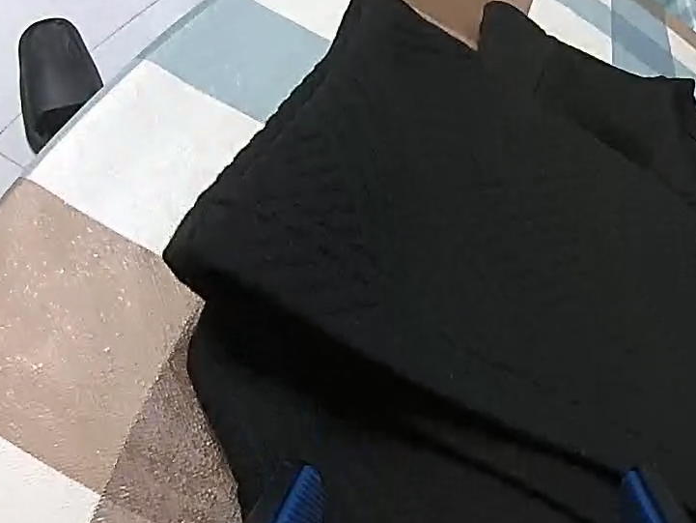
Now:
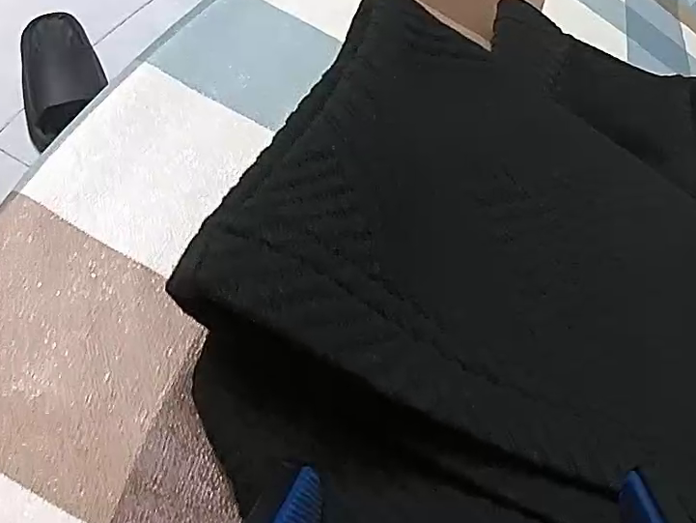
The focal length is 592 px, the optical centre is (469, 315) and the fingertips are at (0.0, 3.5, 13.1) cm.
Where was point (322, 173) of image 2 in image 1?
[311, 153]
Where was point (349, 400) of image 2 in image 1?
[337, 369]
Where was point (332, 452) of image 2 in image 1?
[324, 424]
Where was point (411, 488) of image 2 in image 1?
[405, 461]
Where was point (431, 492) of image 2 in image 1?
[425, 465]
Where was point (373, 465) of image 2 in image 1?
[365, 434]
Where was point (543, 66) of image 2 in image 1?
[528, 66]
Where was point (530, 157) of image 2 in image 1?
[513, 144]
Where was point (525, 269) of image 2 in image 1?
[507, 246]
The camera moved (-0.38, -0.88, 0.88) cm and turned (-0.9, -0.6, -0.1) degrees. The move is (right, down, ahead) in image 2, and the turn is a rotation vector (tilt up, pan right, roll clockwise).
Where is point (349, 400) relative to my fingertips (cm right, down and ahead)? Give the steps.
Same point in image 1: (337, 369)
Lens distortion: small
With the camera's turn undone = (337, 369) rotated by (0.9, 0.6, 0.1) degrees = (344, 359)
Disparity in y = 359 - 400 = -41 px
Pixels from centre = 359 - 315 = 44 px
Depth = (focal length * move down - pixels from centre * move ahead) / disparity = (592 * (-0.88) - 44 * 0.88) / (-41) = (-520.96 - 38.72) / (-41) = -559.68 / (-41) = 13.7 cm
Right of the camera = (x - centre x) * depth / focal length = (349 - 469) * 13.7 / 592 = -2.8 cm
Down from the camera = (y - centre y) * depth / focal length = (400 - 315) * 13.7 / 592 = 2.0 cm
Offset = (right, down, depth) - fingertips = (-2.8, 2.0, 13.7) - (0.0, 3.5, 13.1) = (-2.8, -1.5, 0.6) cm
Between the fingers? maybe
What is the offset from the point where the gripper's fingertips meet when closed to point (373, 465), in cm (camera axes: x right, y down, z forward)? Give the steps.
Same point in image 1: (365, 434)
Lens distortion: small
With the camera's turn undone = (365, 434) rotated by (0.9, 0.6, 0.1) degrees = (371, 424)
Disparity in y = 424 - 465 = -41 px
Pixels from centre = 424 - 315 = 109 px
Depth = (focal length * move down - pixels from centre * move ahead) / disparity = (592 * (-0.88) - 109 * 0.88) / (-41) = (-520.96 - 95.92) / (-41) = -616.88 / (-41) = 15.0 cm
Right of the camera = (x - centre x) * depth / focal length = (373 - 469) * 15.0 / 592 = -2.4 cm
Down from the camera = (y - centre y) * depth / focal length = (465 - 315) * 15.0 / 592 = 3.8 cm
Offset = (right, down, depth) - fingertips = (-2.4, 3.8, 15.0) - (0.0, 3.5, 13.1) = (-2.4, 0.3, 1.9) cm
Between the fingers? no
